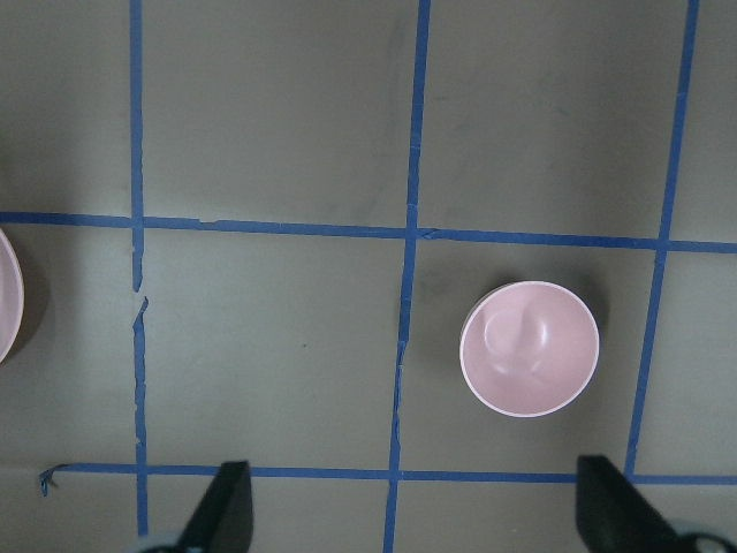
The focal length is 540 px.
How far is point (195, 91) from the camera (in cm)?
45.3
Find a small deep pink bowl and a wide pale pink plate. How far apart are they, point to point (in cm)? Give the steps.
Small deep pink bowl: at (531, 333), depth ≈ 49.4 cm
Wide pale pink plate: at (12, 282), depth ≈ 45.3 cm
Offset across the image ≈ 45.6 cm
Depth offset = 49.4 - 45.3 = 4.1 cm
Straight-line distance = √(offset across the image² + depth offset²) = √(45.6² + 4.1²) = 45.8 cm
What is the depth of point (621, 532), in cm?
11.9
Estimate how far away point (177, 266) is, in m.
0.476
